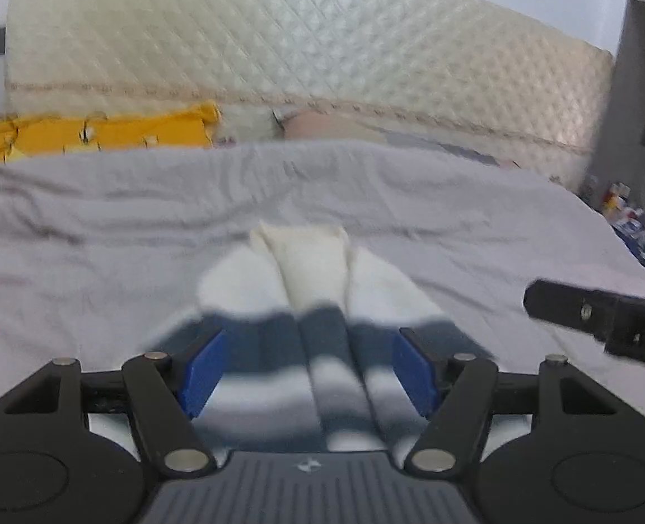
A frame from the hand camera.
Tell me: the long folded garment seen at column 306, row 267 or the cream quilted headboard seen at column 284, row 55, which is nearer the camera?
long folded garment
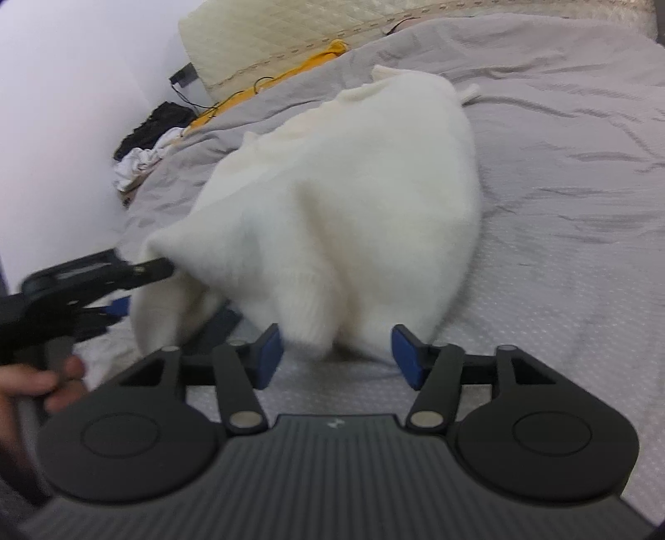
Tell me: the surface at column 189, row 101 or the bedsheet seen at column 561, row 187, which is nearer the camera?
bedsheet seen at column 561, row 187
